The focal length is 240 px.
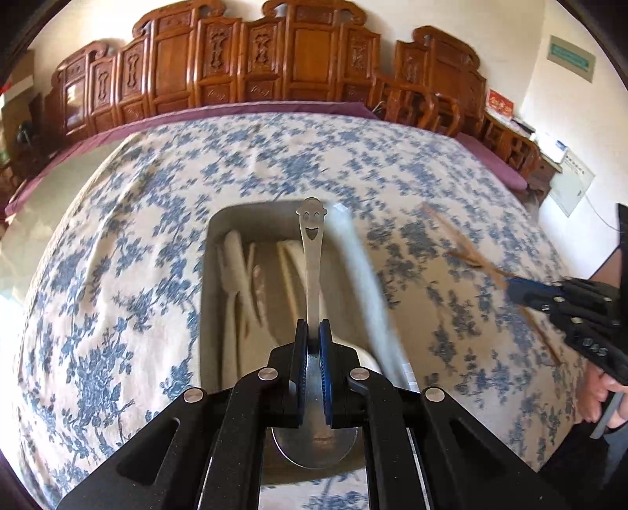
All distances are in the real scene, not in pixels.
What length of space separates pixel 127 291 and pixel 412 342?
0.282 m

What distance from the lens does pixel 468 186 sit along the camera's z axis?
1.345 ft

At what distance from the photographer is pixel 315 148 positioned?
402 millimetres

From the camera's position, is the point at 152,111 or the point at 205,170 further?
the point at 152,111

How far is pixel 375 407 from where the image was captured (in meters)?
0.063

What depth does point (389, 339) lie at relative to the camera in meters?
0.147

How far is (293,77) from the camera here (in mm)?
906

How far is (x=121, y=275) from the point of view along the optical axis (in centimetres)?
20.1

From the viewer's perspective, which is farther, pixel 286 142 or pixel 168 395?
pixel 286 142

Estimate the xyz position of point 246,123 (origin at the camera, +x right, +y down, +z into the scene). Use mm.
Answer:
(-152, -325, 463)

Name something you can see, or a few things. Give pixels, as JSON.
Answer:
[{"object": "metal spoon", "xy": [312, 251]}, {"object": "green sign", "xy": [572, 57]}]

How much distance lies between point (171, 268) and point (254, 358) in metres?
0.130

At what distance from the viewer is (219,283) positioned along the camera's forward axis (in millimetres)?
195

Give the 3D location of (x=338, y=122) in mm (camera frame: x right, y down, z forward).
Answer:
(62, -354, 513)

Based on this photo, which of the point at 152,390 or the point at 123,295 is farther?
the point at 123,295

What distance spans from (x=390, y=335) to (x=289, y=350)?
7.7cm

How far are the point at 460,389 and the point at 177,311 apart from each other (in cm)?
26.7

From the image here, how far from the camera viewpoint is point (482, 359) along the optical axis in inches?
7.41
